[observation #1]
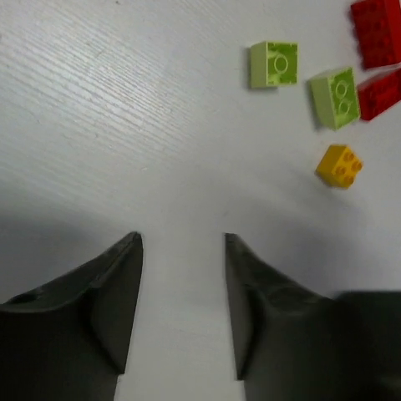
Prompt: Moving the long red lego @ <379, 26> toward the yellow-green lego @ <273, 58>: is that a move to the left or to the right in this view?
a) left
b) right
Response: a)

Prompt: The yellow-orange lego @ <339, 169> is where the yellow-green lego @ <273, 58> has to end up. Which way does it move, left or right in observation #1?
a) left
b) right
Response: b)

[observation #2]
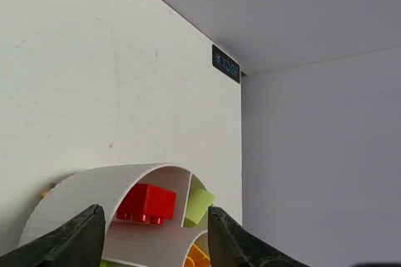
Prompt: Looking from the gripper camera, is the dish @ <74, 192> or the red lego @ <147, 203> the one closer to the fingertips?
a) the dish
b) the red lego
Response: b)

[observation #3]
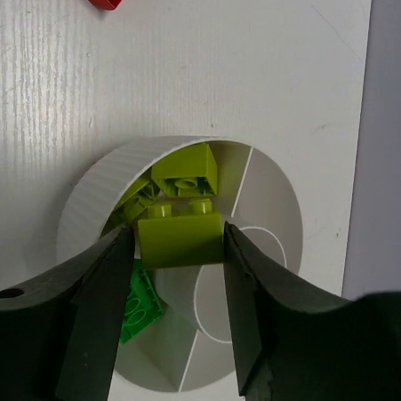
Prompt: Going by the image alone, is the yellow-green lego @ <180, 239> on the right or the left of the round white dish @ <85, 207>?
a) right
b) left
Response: a)

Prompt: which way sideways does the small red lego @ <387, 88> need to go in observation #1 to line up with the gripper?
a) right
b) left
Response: b)

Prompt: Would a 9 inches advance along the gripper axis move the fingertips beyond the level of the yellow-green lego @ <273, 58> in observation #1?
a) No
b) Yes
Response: b)

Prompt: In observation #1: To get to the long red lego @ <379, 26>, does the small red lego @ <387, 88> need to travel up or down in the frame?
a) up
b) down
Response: a)

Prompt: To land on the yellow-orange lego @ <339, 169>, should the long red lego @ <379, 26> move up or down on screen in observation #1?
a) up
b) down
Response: b)

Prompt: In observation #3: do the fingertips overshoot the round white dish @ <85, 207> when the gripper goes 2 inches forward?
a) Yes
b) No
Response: a)

